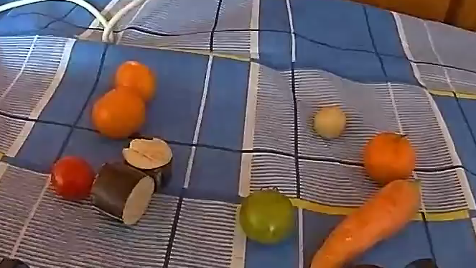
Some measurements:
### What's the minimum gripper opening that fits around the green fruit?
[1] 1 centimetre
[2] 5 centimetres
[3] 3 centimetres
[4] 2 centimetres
3

